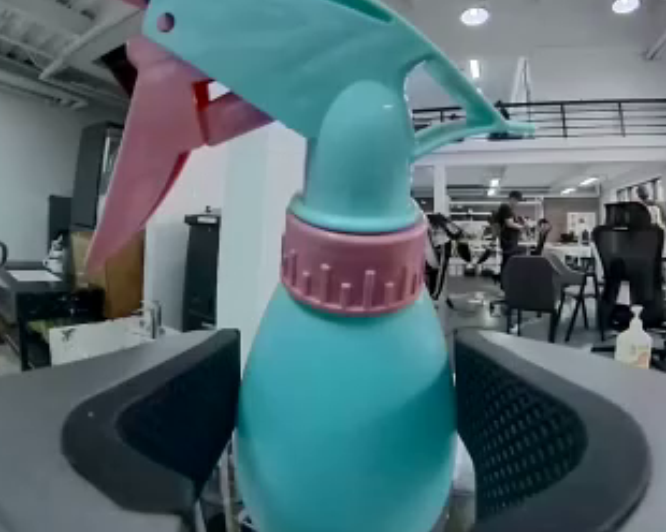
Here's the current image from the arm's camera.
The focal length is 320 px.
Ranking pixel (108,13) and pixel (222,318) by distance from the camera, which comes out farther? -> pixel (108,13)
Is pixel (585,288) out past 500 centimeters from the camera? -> no
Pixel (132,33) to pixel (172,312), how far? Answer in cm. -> 204 centimeters
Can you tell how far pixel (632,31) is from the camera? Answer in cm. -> 374 centimeters
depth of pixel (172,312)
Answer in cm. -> 190 centimeters
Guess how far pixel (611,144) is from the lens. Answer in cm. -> 474 centimeters
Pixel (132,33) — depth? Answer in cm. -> 178 centimeters
